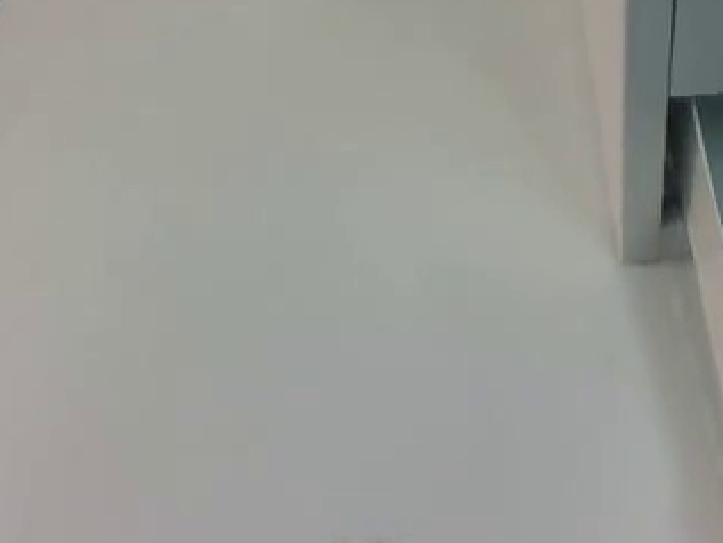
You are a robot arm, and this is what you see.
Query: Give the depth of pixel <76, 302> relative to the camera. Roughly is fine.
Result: approx. 59 cm
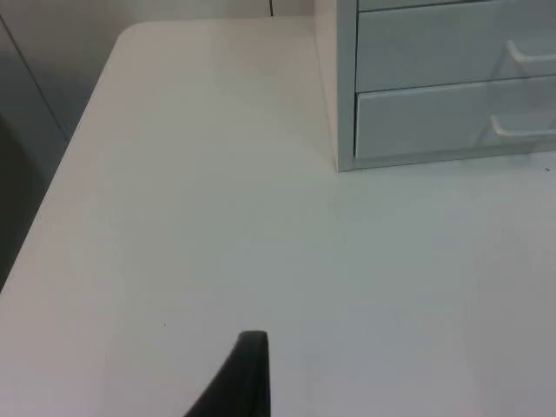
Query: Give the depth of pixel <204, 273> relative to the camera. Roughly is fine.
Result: approx. 48 cm
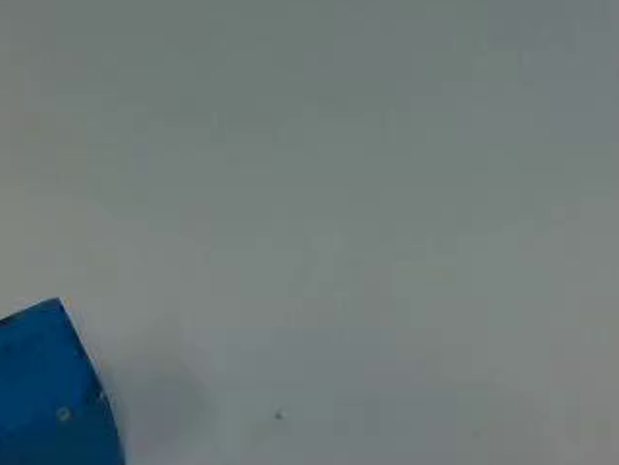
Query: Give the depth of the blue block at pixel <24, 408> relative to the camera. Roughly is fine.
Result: approx. 40 cm
